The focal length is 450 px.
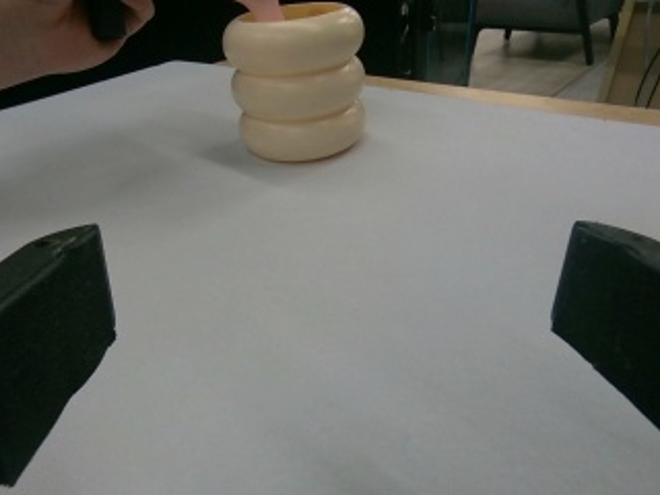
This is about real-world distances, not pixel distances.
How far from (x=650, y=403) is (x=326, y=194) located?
0.24 m

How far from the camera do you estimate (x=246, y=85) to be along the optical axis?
0.32m

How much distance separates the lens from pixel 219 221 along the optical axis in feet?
0.93

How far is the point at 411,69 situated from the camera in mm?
1633

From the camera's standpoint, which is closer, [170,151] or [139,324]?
[139,324]

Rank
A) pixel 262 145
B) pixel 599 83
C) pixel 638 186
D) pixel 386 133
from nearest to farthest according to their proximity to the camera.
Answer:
pixel 638 186
pixel 262 145
pixel 386 133
pixel 599 83

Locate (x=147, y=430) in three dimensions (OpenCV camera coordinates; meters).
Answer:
(-0.068, 0.068, 0.162)

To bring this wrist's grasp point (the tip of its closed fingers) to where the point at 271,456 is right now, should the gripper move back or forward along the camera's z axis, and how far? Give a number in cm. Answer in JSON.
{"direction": "forward", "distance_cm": 3.9}

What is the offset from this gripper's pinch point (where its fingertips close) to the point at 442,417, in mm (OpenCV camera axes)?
(38, 53, 48)

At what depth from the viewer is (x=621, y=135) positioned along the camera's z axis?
34.4 centimetres

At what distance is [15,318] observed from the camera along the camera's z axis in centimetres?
6.1

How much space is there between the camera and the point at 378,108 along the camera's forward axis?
438mm

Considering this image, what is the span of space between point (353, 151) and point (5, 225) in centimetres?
25.9

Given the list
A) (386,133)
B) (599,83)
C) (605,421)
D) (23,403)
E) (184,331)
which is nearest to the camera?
(23,403)

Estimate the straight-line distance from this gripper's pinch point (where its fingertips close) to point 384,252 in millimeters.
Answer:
134

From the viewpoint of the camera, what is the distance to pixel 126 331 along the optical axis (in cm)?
20.6

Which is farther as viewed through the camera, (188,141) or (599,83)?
(599,83)

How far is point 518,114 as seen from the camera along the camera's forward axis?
0.40 m

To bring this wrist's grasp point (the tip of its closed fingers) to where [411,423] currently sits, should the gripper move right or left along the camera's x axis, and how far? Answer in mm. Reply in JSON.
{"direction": "right", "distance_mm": 27}

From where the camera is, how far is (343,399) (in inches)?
6.65

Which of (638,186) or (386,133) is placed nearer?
(638,186)

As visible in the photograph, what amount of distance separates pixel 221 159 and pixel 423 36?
1416 millimetres

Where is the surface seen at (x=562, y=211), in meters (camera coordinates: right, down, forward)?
(0.132, -0.021, 0.265)

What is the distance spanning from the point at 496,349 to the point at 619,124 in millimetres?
272

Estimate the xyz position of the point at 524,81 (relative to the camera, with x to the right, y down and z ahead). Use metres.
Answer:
(1.152, -0.987, 2.730)

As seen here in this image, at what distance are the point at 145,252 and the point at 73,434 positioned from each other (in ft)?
0.39

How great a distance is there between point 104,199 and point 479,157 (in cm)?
27.6
